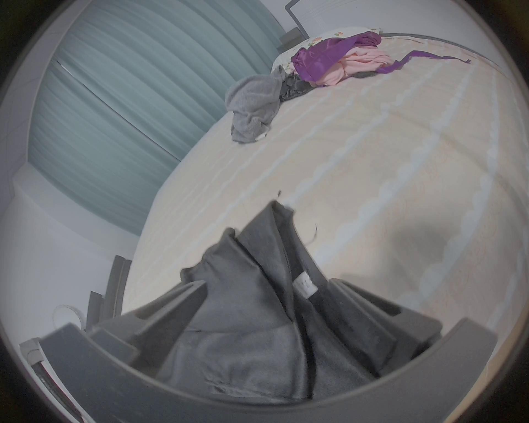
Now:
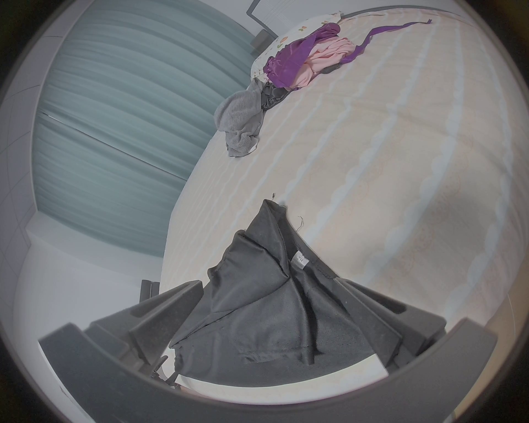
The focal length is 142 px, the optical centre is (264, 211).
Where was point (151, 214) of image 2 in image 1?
[137, 189]
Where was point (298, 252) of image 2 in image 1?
[304, 274]
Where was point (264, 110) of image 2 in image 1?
[281, 100]
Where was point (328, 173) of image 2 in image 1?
[357, 179]
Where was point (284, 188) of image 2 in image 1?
[295, 187]
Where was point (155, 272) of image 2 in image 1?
[130, 249]
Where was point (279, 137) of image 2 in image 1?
[296, 129]
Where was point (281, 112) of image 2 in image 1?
[301, 105]
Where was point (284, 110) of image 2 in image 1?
[305, 104]
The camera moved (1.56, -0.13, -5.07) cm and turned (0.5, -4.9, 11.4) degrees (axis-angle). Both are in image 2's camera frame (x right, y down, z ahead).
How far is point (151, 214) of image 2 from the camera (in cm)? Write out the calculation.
Same point in image 1: (137, 189)
Lens distortion: too large to triangulate
Estimated depth ≈ 161.5 cm
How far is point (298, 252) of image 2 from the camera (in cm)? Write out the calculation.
Same point in image 1: (304, 274)
Lens distortion: small
Without the rotation = (304, 274) rotated by (-0.5, 4.9, -11.4) degrees = (330, 267)
Disparity in x = 330 - 298 = 32 px
Pixels from centre = 330 - 264 = 66 px
Depth = (focal length · move right - pixels from centre · move ahead) / disparity = (142 · 1.56 - 66 · (-5.07)) / 32 = (221.52 - (-334.62)) / 32 = 556.14 / 32 = 17.4 cm
